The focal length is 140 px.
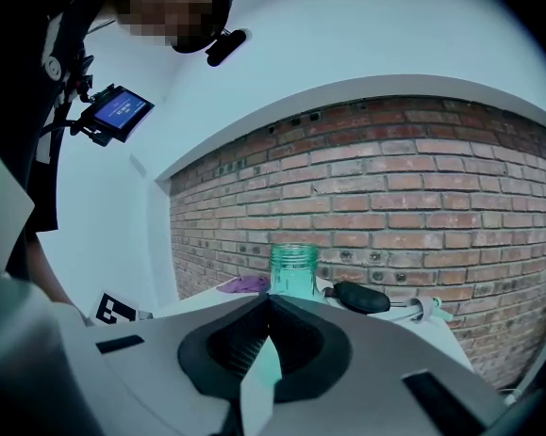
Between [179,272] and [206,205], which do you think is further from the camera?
[179,272]

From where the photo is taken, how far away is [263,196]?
0.583 m

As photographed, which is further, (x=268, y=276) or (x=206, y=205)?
(x=206, y=205)

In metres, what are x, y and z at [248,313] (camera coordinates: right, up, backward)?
(-0.015, -0.057, -0.074)

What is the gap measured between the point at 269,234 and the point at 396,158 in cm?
51.8

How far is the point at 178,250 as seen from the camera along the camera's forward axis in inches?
38.52

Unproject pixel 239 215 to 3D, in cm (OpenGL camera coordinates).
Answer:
(-15.3, 1.3, -64.6)

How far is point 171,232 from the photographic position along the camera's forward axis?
105.5 centimetres

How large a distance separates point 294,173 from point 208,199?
520 millimetres

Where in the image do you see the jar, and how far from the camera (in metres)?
(294, 269), 0.163 metres

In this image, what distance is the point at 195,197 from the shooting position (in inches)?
33.29

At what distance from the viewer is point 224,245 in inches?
27.33

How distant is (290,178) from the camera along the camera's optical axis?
523 mm

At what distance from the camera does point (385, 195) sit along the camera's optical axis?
36.4cm

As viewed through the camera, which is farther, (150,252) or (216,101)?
(150,252)

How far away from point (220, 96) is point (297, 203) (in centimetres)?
63.7

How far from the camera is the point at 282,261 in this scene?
0.554 ft

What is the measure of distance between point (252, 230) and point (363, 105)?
653 millimetres
